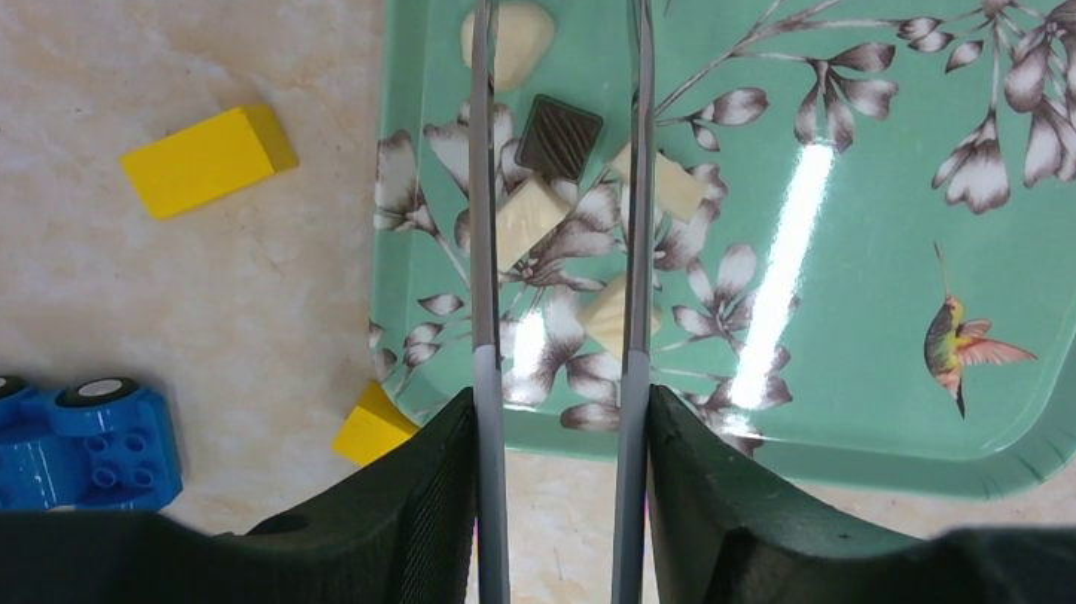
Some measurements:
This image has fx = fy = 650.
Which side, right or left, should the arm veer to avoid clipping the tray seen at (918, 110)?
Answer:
left
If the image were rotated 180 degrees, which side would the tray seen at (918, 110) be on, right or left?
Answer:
left
